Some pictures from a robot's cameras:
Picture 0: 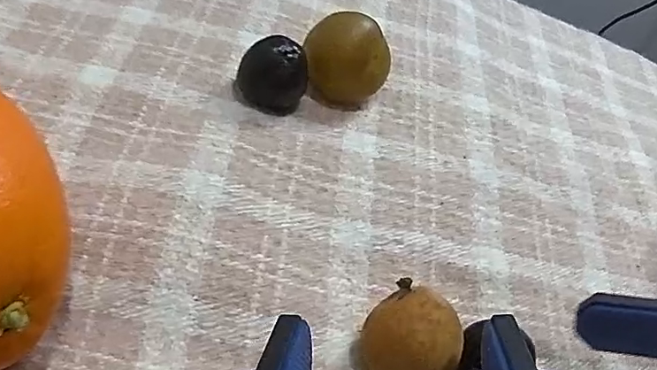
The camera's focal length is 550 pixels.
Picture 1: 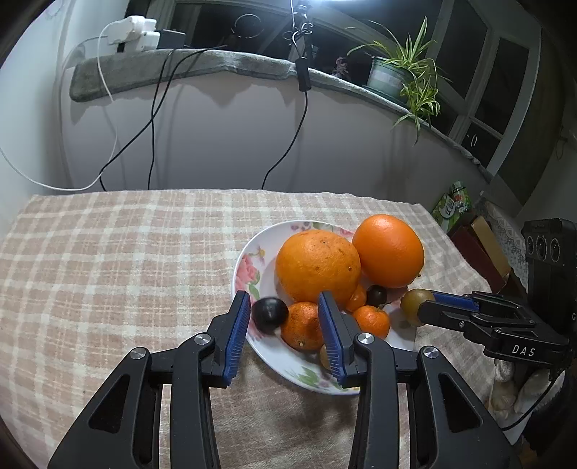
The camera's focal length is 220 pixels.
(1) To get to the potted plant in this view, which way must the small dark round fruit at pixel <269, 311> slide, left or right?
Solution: Right.
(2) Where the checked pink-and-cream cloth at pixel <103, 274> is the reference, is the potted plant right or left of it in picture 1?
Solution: Right.
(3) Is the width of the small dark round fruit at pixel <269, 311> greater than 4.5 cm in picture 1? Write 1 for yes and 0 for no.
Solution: 0
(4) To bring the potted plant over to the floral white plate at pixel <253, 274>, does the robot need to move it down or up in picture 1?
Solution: Down.
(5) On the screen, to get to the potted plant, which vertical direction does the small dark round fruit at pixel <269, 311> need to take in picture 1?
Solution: Up.
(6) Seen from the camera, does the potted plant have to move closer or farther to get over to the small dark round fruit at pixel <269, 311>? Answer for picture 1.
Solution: Closer.
